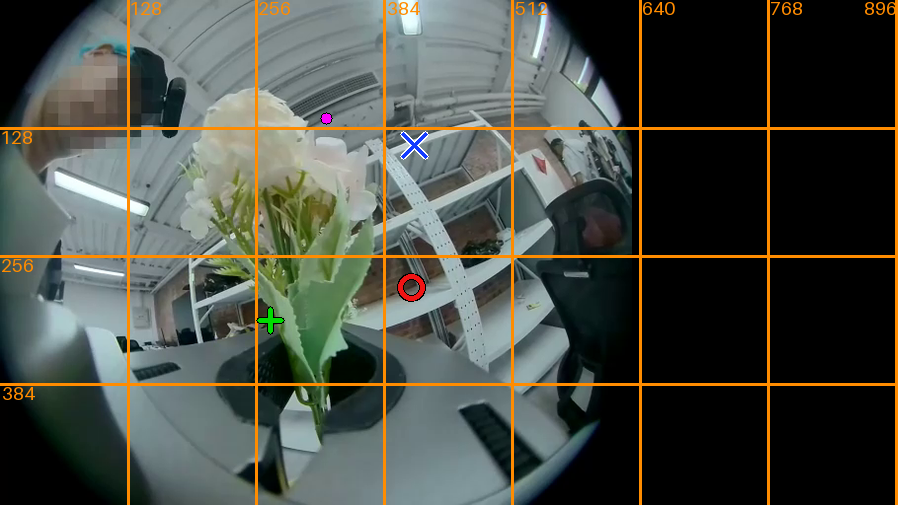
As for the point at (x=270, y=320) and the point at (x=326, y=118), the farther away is the point at (x=270, y=320).
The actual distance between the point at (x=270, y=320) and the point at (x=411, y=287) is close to 1465 mm.
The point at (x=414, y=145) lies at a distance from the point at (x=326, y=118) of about 837 mm.
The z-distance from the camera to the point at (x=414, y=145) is 714 mm.
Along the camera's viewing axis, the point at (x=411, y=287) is 1132 mm out.
